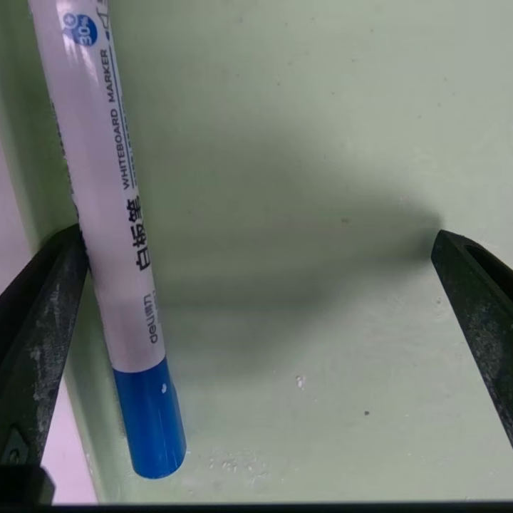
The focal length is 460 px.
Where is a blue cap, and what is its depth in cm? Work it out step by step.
Location: (149, 401)
Opposite edges: (124, 425), (180, 414)
Size in the image = √((180 − 124)² + (425 − 414)²) = 57 px
Real size ≈ 1.7 cm
Depth = focal length × real size / size in the image = 460 × 1.7 / 57 = 13.7 cm
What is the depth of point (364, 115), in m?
0.12
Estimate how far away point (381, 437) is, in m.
0.15
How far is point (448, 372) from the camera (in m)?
0.14
